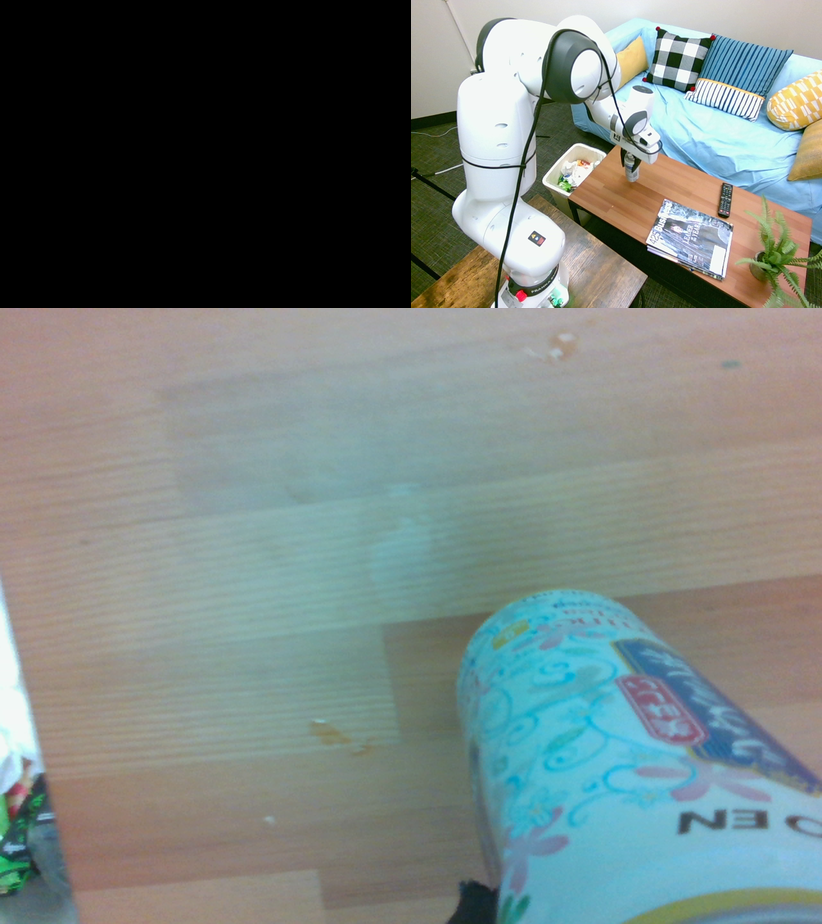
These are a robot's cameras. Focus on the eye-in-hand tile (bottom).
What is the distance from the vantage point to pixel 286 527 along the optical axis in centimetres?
26.9

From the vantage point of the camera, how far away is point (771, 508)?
0.26 metres

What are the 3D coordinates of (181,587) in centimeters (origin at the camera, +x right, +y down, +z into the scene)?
(-8.1, -0.7, 27.4)

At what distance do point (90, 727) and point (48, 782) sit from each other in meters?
0.03

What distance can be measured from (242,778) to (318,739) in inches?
1.25

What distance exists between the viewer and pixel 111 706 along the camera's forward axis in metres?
0.28

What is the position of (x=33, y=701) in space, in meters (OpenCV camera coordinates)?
(-0.137, 0.034, 0.284)

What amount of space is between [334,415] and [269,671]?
9.2 centimetres

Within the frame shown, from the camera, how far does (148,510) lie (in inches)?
10.62

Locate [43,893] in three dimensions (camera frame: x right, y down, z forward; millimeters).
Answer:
(-222, 172, 473)

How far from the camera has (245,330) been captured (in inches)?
10.16

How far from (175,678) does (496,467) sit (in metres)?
0.14

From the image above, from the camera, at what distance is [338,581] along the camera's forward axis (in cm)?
27.1

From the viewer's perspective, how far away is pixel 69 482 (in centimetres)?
27.0

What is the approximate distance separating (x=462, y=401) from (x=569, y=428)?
36 mm

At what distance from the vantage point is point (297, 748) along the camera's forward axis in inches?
11.09

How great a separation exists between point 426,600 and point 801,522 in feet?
0.42

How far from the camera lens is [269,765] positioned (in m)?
0.28
